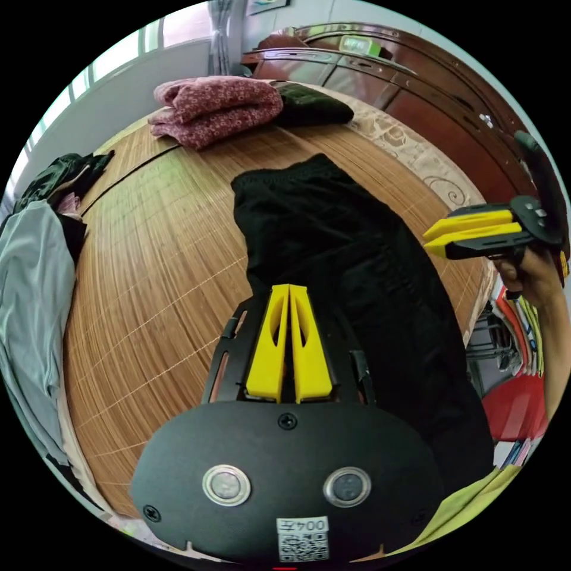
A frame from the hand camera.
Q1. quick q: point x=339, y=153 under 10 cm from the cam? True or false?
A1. False

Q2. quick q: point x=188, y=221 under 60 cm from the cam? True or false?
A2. True

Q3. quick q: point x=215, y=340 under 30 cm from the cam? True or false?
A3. True

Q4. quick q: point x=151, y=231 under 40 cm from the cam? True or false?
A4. True

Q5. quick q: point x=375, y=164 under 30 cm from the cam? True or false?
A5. False

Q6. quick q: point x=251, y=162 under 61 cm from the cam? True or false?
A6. True

